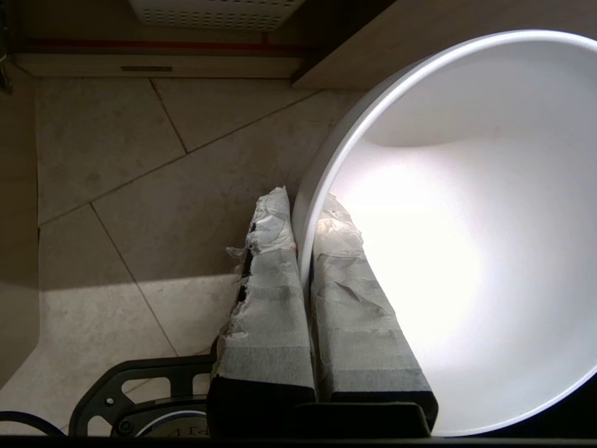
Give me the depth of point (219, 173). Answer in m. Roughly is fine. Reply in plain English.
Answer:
Point (219, 173) sits 0.71 m from the camera.
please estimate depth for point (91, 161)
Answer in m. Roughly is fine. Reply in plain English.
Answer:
The distance between the lens and point (91, 161) is 0.64 m.
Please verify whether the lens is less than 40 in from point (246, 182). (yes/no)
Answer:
Yes
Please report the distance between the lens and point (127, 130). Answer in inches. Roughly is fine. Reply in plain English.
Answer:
Along the camera's viewing axis, point (127, 130) is 26 in out.
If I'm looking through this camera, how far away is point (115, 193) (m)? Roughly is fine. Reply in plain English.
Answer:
Point (115, 193) has a depth from the camera of 0.66 m.
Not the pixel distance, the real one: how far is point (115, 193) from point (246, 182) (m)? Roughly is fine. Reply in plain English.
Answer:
Going straight from point (115, 193) to point (246, 182) covers 0.23 m.
